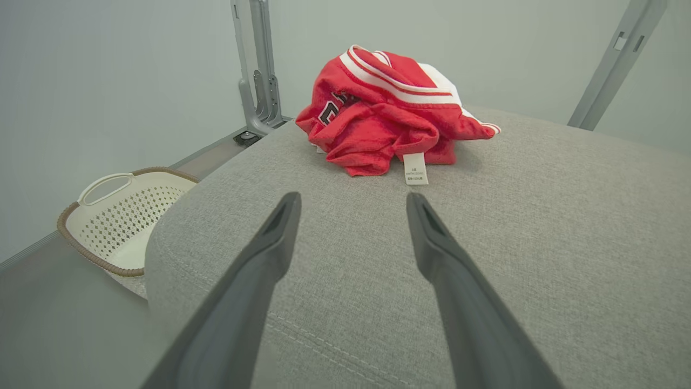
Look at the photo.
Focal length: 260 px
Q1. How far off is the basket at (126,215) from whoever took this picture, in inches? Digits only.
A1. 22.7

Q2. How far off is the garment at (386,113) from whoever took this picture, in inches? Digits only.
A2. 11.0

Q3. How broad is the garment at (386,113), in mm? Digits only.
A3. 162

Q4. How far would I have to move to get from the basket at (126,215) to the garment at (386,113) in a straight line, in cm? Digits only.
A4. 62.7

